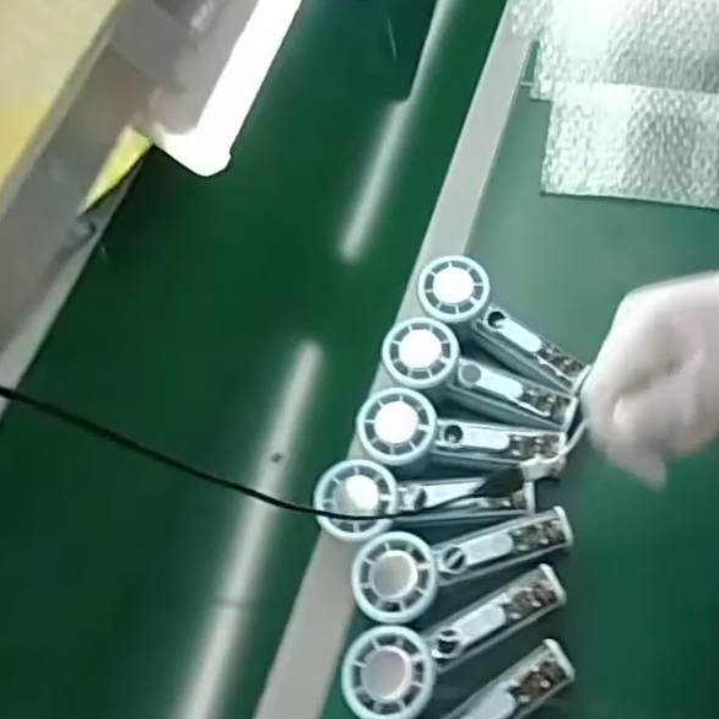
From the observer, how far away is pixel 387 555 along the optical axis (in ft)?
1.73

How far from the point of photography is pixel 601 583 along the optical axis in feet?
1.86

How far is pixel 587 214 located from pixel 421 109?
0.80m

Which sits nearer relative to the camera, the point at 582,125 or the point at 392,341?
the point at 392,341

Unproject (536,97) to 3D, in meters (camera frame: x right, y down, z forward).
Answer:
(0.181, -0.262, 0.720)

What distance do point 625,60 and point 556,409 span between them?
36.9 cm

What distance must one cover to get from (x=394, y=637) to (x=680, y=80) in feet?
1.83

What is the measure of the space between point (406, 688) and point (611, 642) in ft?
0.56

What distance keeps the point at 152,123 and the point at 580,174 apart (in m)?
0.47

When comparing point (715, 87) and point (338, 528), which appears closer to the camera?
point (338, 528)

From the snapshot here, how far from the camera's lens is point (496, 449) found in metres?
0.56

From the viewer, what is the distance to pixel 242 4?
308mm

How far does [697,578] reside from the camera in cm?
55.1

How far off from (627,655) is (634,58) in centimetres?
53.8

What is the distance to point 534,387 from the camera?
0.57 m

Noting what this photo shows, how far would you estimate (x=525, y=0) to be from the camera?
0.74 m

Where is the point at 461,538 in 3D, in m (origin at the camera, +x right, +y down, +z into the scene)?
(0.078, 0.125, 0.537)

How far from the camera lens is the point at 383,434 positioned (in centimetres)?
55.9

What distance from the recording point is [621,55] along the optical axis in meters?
0.69

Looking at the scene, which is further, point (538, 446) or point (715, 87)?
point (715, 87)

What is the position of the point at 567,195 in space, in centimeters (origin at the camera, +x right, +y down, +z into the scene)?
(19.7, -15.3, 67.0)
